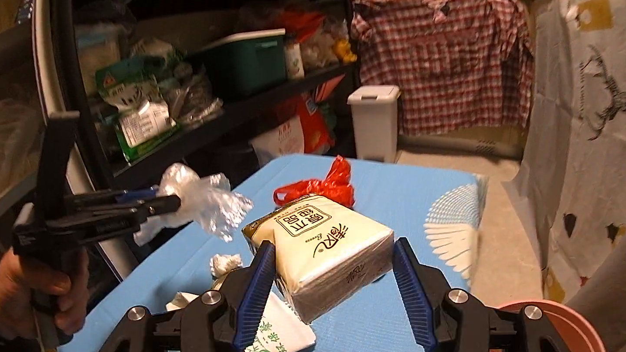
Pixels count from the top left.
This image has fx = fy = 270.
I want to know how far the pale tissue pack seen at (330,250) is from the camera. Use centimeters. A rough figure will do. Around 11 cm.
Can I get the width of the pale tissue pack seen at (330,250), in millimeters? Around 48 mm.
